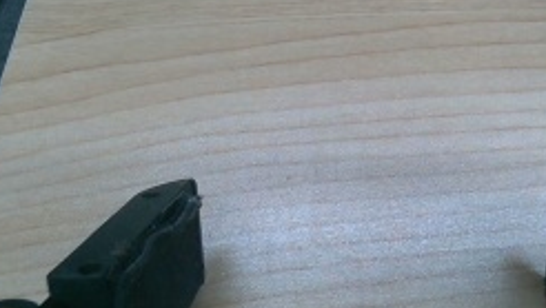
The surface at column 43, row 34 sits 0.148 meters from the camera.
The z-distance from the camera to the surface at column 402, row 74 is 0.129 meters.
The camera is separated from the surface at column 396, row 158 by 0.116 meters.
